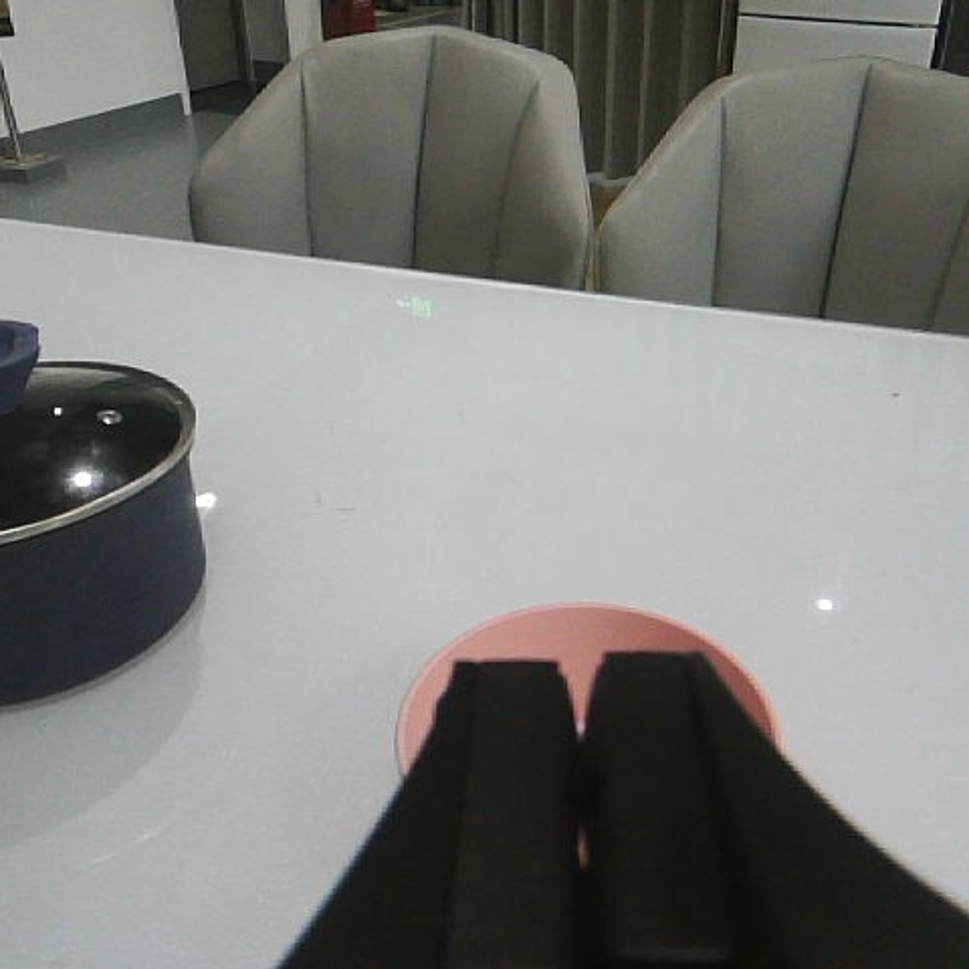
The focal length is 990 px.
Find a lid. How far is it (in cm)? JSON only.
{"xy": [93, 433], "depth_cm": 44.8}
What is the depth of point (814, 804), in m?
0.08
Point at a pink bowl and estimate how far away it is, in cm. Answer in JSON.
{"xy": [570, 634], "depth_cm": 40.7}
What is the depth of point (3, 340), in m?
0.45
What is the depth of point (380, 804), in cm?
39.2
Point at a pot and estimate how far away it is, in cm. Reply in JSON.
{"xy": [59, 519], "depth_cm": 39.7}
